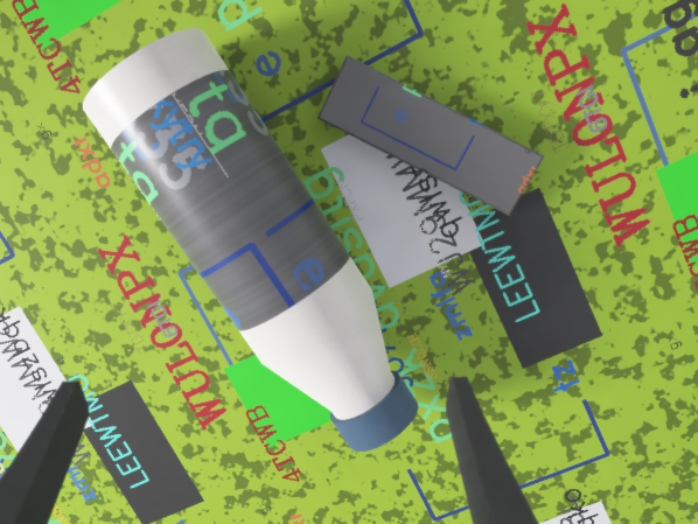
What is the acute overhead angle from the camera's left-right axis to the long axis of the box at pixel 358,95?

27 deg

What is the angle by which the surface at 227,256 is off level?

14 deg

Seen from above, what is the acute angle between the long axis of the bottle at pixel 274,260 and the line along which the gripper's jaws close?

57 deg

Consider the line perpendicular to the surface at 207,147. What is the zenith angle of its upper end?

21 deg

